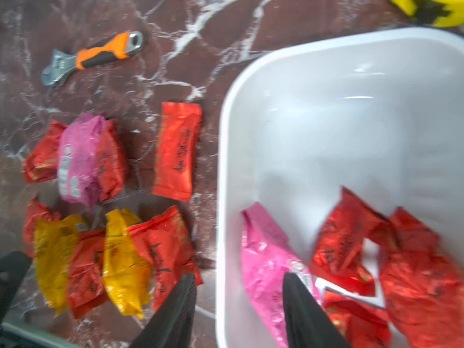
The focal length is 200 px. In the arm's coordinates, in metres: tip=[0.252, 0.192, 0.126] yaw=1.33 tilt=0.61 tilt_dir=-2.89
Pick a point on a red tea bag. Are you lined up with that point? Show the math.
Red tea bag: at (181, 119)
Where the gripper would land if lowered vertically: (264, 244)
Gap right in the image ≈ -0.105 m
Gap up in the image ≈ 0.116 m
Image right, in the arm's axes = (cos(yaw), sin(yaw)) = (cos(1.33), sin(1.33)) = (0.238, 0.971)
Image up, in the arm's axes = (-sin(yaw), cos(yaw)) = (-0.971, 0.238)
Move = gap right · image right + gap up · image up = -0.105 · (0.238, 0.971) + 0.116 · (-0.971, 0.238) = (-0.138, -0.074) m
Goal = tip + move = (0.252, 0.192) + (-0.138, -0.074) = (0.114, 0.118) m
Length of the move = √((-0.138)² + (-0.074)²) = 0.157 m
Lined up (within 0.02 m)? 0.157 ≥ 0.02, so no
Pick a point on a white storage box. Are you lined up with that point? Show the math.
White storage box: at (378, 112)
Where the gripper would land if lowered vertically: (264, 244)
Gap right in the image ≈ 0.096 m
Gap up in the image ≈ 0.106 m
Image right, in the arm's axes = (cos(yaw), sin(yaw)) = (cos(1.33), sin(1.33)) = (0.238, 0.971)
Image up, in the arm's axes = (-sin(yaw), cos(yaw)) = (-0.971, 0.238)
Move = gap right · image right + gap up · image up = 0.096 · (0.238, 0.971) + 0.106 · (-0.971, 0.238) = (-0.080, 0.118) m
Goal = tip + move = (0.252, 0.192) + (-0.080, 0.118) = (0.172, 0.310) m
Length of the move = √((-0.080)² + 0.118²) = 0.143 m
Lined up (within 0.02 m)? 0.143 ≥ 0.02, so no
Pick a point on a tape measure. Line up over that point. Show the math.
Tape measure: at (440, 13)
Where the gripper would land if lowered vertically: (264, 244)
Gap right in the image ≈ 0.130 m
Gap up in the image ≈ 0.166 m
Image right, in the arm's axes = (cos(yaw), sin(yaw)) = (cos(1.33), sin(1.33)) = (0.238, 0.971)
Image up, in the arm's axes = (-sin(yaw), cos(yaw)) = (-0.971, 0.238)
Move = gap right · image right + gap up · image up = 0.130 · (0.238, 0.971) + 0.166 · (-0.971, 0.238) = (-0.130, 0.166) m
Goal = tip + move = (0.252, 0.192) + (-0.130, 0.166) = (0.122, 0.358) m
Length of the move = √((-0.130)² + 0.166²) = 0.211 m
Lined up to begin with (within 0.02 m)? 0.211 ≥ 0.02, so no
